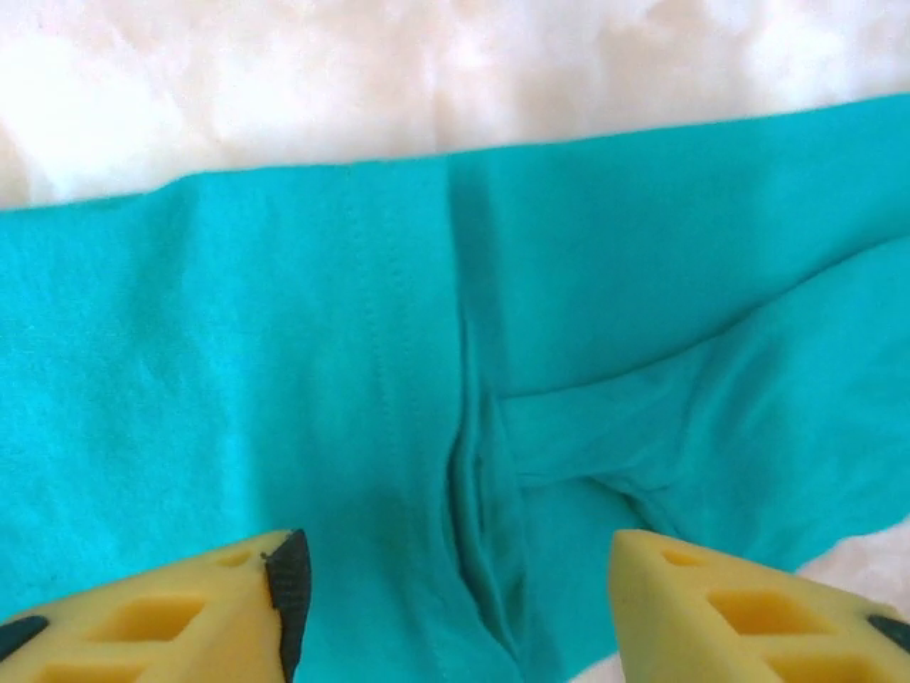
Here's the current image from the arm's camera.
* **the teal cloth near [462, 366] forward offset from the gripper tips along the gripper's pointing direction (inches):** 2.3
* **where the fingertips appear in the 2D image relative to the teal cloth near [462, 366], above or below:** below
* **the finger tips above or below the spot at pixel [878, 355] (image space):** below
